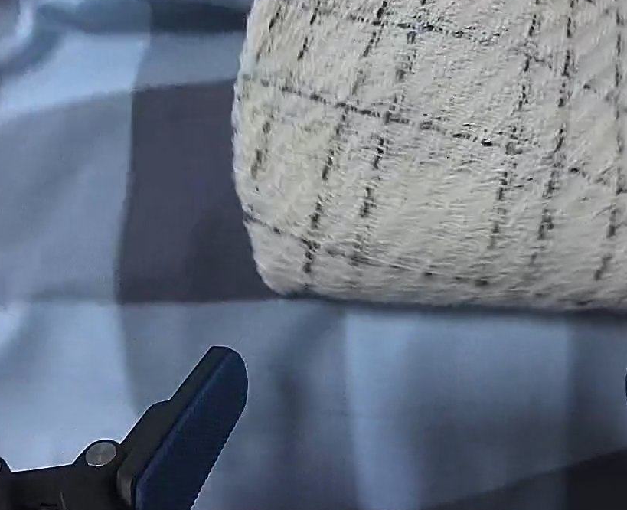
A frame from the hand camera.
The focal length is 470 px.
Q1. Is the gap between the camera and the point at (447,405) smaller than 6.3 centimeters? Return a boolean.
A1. False

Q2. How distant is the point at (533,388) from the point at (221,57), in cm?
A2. 15.8 centimeters

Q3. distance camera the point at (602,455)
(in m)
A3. 0.141 meters or so.

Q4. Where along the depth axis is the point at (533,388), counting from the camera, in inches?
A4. I'd estimate 5.6 inches.

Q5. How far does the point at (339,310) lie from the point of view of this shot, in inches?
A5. I'd say 5.8 inches.

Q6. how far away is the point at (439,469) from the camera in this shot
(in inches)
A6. Approximately 5.7 inches.

